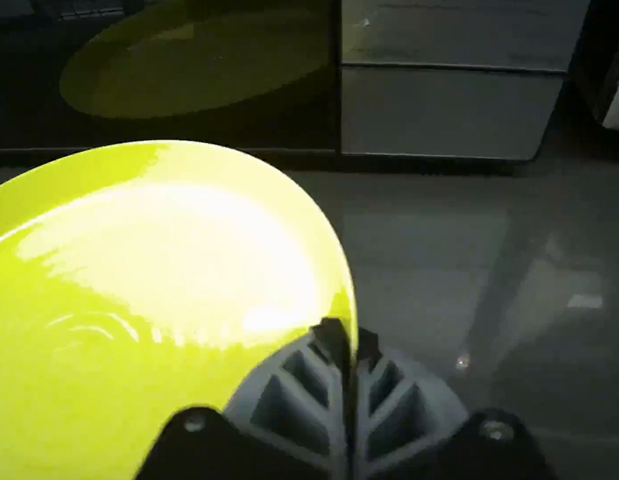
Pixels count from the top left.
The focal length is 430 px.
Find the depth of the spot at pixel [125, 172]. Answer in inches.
Approximately 6.8 in
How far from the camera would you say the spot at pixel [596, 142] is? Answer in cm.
Approximately 20.7 cm
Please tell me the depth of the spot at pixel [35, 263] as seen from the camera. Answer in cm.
Approximately 16.5 cm
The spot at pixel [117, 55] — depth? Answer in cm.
Approximately 15.9 cm
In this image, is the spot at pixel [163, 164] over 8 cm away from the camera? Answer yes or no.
Yes
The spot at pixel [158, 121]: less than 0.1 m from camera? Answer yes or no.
No
